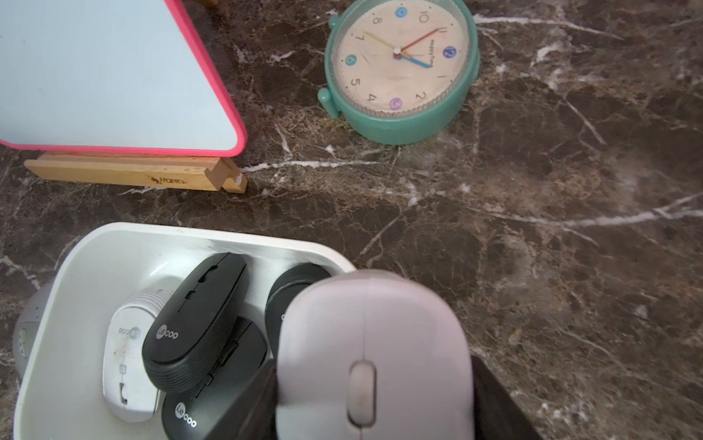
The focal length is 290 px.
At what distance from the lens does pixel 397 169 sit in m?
0.248

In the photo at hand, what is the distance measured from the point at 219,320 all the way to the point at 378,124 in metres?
0.180

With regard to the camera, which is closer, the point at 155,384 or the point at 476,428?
the point at 476,428

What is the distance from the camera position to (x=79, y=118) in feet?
0.772

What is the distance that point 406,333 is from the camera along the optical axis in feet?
0.246

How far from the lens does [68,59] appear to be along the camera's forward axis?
0.193 m

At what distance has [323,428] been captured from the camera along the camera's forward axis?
0.246 feet

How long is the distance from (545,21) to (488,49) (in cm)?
5.3

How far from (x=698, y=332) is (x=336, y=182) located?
27.3 cm

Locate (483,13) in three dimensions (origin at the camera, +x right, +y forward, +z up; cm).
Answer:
(12.4, 25.6, 18.0)

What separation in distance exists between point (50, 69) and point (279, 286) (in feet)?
0.681

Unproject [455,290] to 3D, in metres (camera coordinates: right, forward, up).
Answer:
(0.081, 0.218, -0.051)

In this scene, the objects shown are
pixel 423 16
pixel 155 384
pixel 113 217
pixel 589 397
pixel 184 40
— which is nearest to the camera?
pixel 184 40

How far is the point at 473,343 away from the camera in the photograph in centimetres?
20.8

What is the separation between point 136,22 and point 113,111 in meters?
0.086

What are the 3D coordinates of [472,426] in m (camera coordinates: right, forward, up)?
(0.032, 0.075, -0.051)

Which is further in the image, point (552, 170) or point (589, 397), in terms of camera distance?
point (552, 170)

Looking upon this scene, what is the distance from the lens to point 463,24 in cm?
21.7

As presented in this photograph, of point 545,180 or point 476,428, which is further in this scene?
point 545,180

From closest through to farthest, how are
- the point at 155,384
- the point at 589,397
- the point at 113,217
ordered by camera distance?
the point at 589,397 < the point at 155,384 < the point at 113,217

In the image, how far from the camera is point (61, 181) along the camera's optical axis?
13.66 inches

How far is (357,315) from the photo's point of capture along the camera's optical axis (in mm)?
77

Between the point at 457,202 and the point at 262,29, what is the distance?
27.5cm
